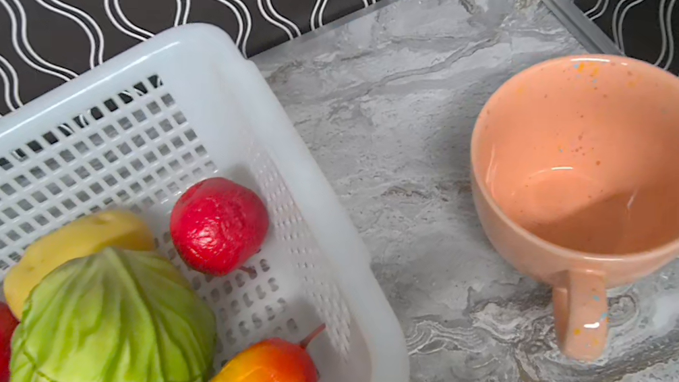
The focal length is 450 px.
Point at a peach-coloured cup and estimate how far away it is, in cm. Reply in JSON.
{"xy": [601, 158], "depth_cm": 28.2}
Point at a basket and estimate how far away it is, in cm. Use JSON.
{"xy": [174, 115], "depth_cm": 31.4}
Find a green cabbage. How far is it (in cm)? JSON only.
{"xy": [112, 343], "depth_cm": 20.6}
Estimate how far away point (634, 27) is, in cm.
38.3
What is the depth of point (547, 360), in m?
0.26
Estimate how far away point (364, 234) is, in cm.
31.5
